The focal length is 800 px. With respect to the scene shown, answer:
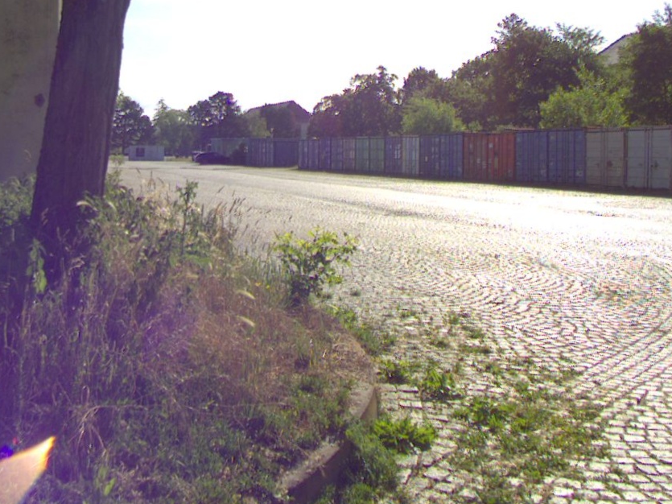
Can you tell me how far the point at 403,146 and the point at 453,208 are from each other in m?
31.8

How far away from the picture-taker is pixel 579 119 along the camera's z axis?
46629 millimetres

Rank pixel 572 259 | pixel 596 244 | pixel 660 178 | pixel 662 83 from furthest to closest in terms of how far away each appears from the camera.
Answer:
pixel 662 83, pixel 660 178, pixel 596 244, pixel 572 259

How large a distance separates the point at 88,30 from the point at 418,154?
158ft

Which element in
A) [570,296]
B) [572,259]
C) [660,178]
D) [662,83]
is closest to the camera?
[570,296]

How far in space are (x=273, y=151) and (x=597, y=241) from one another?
6481 cm

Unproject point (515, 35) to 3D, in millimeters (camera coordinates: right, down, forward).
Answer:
(16268, -19310, 76162)

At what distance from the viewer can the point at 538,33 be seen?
247 feet

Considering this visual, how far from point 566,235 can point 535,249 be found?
12.4ft

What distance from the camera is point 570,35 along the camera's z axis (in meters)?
71.9

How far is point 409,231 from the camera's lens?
15052 mm

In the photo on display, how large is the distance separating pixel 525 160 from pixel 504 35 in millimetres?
38893

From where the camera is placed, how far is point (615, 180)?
36.6m

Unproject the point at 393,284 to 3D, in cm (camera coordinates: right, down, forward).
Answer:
(60, 33, 936)

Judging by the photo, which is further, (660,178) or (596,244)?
(660,178)

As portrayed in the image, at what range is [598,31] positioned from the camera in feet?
252

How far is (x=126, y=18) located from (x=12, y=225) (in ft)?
5.08

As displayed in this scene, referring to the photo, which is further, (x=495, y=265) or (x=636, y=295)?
(x=495, y=265)

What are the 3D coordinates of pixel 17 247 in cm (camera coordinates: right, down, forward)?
(-166, -1, 400)

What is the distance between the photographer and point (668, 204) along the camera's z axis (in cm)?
2647

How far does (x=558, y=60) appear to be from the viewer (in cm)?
7250

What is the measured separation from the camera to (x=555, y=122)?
1854 inches

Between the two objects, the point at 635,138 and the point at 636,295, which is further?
the point at 635,138
